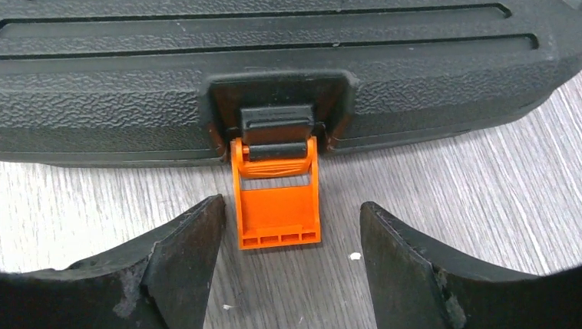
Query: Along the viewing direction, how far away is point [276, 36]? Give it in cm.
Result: About 10.3 cm.
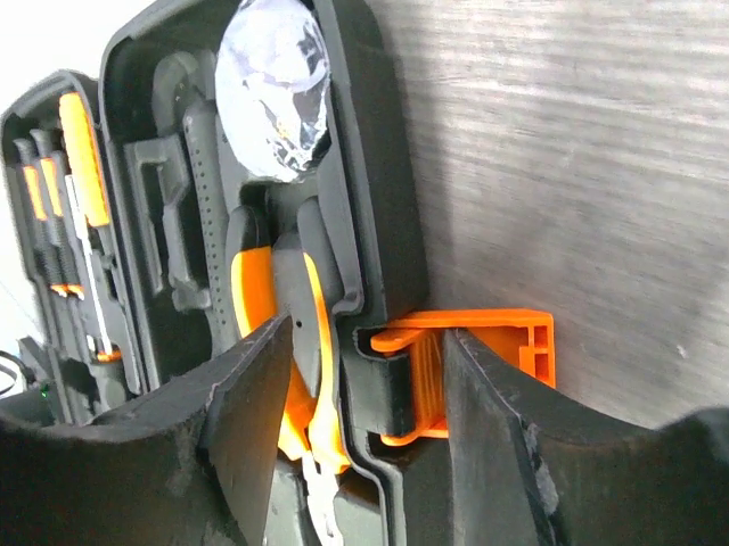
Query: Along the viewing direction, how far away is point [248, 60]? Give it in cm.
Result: About 14.0 cm.
